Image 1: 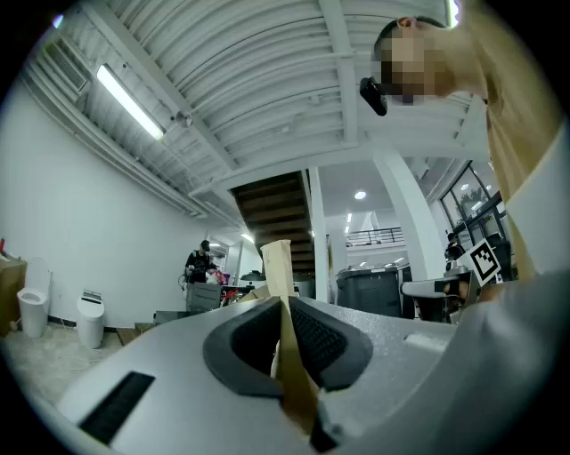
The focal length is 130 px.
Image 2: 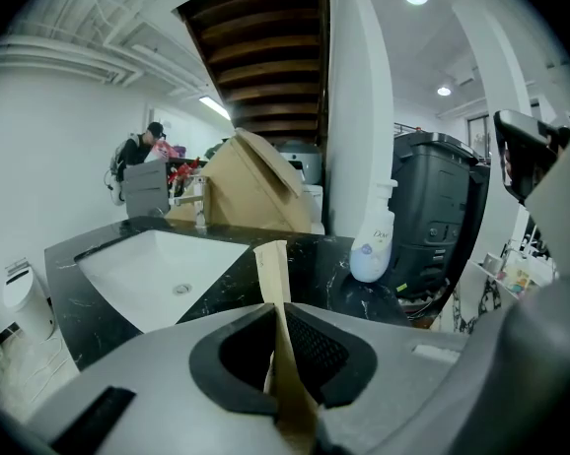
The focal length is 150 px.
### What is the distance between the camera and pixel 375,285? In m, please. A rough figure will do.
0.2 metres.

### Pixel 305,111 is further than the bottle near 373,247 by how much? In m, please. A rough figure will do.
1.5 metres.

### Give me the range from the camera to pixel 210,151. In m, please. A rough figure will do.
1.3 metres.

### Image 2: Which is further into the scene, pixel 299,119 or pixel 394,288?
Pixel 299,119.

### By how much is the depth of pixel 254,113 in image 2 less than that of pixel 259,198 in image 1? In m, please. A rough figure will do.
0.7 metres.

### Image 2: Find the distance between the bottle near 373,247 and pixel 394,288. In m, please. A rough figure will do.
0.8 metres.

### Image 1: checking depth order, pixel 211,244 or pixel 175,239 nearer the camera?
Pixel 175,239.

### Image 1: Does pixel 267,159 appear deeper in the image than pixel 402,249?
Nope.

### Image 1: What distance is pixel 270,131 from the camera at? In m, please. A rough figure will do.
1.5 metres.

